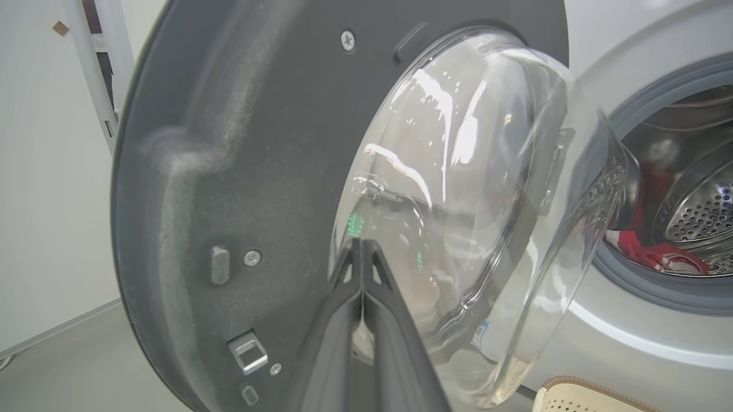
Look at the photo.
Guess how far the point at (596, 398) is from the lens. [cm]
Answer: 43.6 cm.
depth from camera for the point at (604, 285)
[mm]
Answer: 409 mm.
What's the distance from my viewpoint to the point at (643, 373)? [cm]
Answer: 41.4 cm.
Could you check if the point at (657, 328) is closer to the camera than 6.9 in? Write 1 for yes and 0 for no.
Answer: 0
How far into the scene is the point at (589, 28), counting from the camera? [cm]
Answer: 30.9 cm.
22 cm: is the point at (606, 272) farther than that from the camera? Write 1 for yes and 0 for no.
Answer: 1
